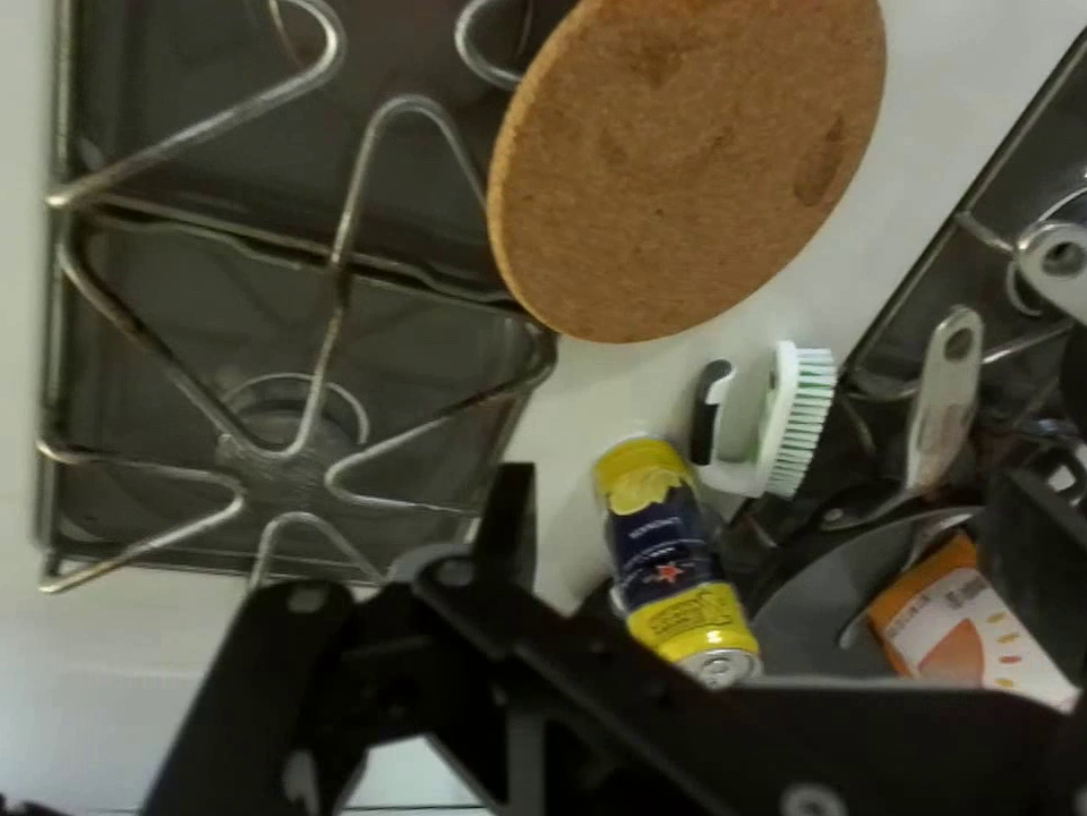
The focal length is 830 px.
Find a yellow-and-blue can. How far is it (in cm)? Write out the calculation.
Position in the image: (673, 557)
Edge pixels: (613, 588), (712, 550)
Span in the image = √((712 - 613)² + (588 - 550)²) = 106 px
True span ≈ 5.3 cm
Distance = focal length × true span / span in the image = 830 × 5.3 / 106 = 41.5 cm
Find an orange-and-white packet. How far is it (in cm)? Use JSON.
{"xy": [969, 623], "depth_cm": 49.6}
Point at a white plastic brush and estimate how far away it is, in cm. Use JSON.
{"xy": [794, 426], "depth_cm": 43.6}
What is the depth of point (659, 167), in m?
0.323
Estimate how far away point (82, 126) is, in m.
0.311
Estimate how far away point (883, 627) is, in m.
0.537
